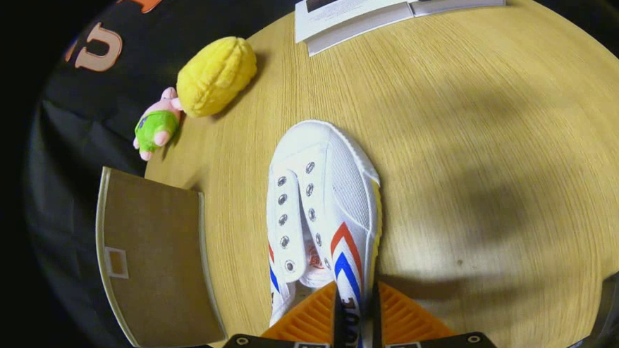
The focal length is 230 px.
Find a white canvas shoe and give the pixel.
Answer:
(322, 210)

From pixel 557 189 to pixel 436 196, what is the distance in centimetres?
9.7

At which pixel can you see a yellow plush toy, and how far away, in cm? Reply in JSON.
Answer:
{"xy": [216, 75], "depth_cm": 29.7}

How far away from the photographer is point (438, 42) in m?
0.176

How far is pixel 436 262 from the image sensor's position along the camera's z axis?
132 mm

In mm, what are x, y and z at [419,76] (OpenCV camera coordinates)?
(95, -107, 179)

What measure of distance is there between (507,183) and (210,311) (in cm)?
39.6

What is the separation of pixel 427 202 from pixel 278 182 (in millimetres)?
113

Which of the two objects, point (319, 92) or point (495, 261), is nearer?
point (495, 261)

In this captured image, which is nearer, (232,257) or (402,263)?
(402,263)

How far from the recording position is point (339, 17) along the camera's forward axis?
23.4cm

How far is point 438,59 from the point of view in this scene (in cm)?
17.1

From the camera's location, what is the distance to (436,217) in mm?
141

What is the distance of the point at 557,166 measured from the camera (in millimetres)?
91

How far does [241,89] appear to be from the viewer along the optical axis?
1.148 feet

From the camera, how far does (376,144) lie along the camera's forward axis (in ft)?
0.608

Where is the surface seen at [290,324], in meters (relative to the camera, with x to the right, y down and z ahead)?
(-0.013, 0.080, 0.088)

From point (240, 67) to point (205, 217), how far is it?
0.262 meters

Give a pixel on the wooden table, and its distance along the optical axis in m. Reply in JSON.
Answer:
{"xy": [500, 139], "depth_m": 0.124}

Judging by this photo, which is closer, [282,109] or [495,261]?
[495,261]

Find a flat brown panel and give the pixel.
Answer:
(151, 258)
